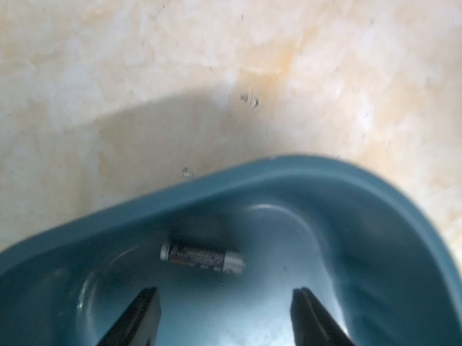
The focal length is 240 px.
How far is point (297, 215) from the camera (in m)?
0.13
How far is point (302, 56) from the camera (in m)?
0.15
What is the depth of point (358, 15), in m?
0.15
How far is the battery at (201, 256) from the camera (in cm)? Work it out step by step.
Actual size ≈ 4.5 cm
Opposite edges: (160, 250), (244, 264)
Apparent size = √((244 − 160)² + (264 − 250)²) = 85 px
Distance from the camera = focal length × actual size / apparent size = 240 × 4.5 / 85 = 12.7 cm
